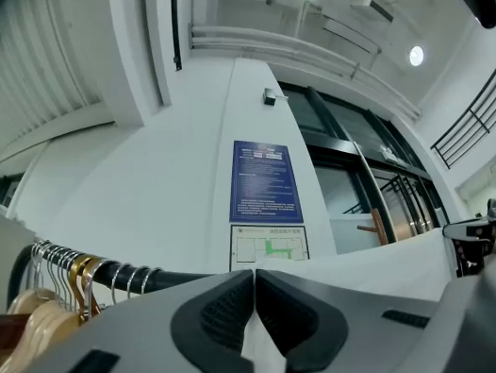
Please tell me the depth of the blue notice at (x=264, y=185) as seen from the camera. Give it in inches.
Approx. 24 in
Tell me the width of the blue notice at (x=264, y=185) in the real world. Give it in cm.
Approx. 29 cm
